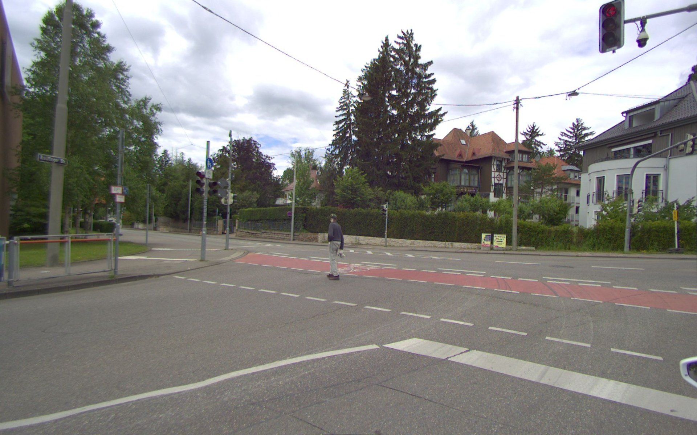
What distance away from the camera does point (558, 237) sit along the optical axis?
24412 millimetres

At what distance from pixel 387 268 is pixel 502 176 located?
4599 centimetres

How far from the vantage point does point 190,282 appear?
8676 mm

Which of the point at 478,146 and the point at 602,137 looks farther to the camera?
the point at 478,146

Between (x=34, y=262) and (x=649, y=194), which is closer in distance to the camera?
(x=34, y=262)

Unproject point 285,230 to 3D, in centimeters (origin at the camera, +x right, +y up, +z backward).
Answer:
(-656, -100, -3570)

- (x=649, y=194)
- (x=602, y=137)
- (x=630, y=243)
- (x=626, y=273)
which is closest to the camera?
(x=626, y=273)

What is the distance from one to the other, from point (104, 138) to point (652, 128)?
4203 cm

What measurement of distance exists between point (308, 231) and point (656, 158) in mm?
30494

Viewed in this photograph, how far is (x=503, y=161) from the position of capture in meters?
51.5

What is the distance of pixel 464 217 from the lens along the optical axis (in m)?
26.8

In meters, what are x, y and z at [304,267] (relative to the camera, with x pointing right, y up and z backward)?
(-1.45, -1.42, -11.09)

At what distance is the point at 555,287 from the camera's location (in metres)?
8.04

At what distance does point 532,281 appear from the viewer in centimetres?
886

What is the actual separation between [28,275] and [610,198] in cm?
3497

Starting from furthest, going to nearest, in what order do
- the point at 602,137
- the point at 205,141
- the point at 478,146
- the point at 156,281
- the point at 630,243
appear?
1. the point at 478,146
2. the point at 602,137
3. the point at 630,243
4. the point at 205,141
5. the point at 156,281

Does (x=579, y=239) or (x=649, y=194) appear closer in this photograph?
(x=579, y=239)

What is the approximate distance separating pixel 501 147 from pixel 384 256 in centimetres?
4448

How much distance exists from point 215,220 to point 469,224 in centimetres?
3605

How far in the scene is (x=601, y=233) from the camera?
2361cm

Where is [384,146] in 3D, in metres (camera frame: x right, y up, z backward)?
(3.81, 8.01, -40.63)

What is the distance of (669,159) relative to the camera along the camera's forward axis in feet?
96.8

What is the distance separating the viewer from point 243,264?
11761 mm
